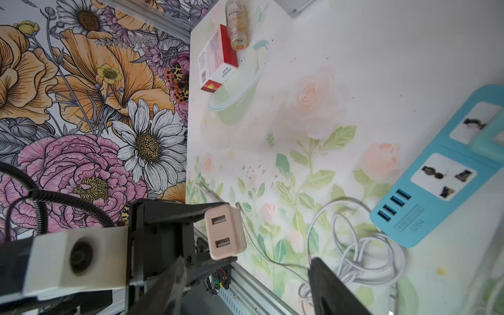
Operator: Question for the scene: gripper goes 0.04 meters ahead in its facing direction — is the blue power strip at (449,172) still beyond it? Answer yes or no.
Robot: Yes
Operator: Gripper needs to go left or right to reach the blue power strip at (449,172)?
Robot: right
